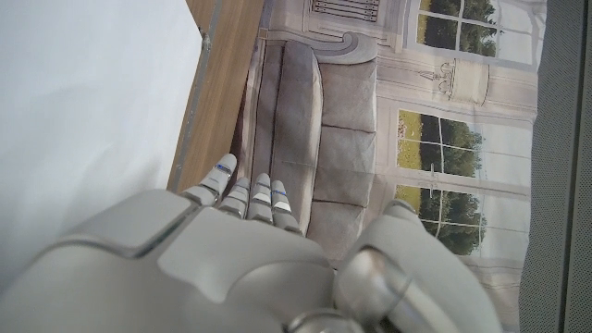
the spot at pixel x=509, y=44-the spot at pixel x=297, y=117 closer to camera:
The spot at pixel x=297, y=117
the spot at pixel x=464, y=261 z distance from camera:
22.4 inches
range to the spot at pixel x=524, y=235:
23.6 inches
